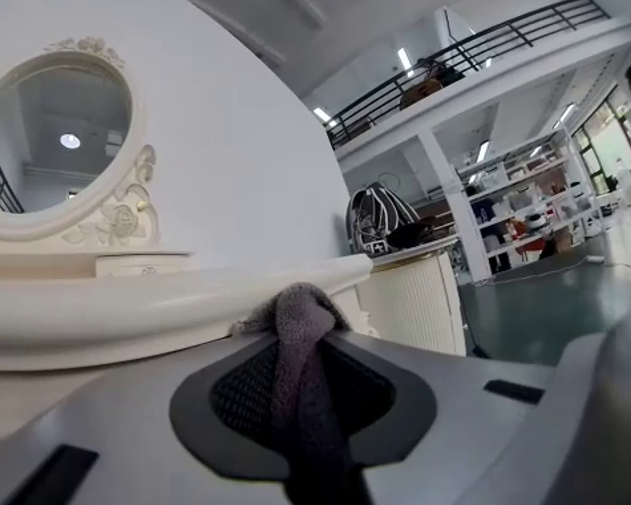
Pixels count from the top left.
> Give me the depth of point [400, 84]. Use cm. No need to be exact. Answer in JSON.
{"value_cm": 292}
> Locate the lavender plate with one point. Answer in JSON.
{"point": null}
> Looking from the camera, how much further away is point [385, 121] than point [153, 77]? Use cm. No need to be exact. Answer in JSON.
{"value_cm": 251}
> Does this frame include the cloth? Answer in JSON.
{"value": true}
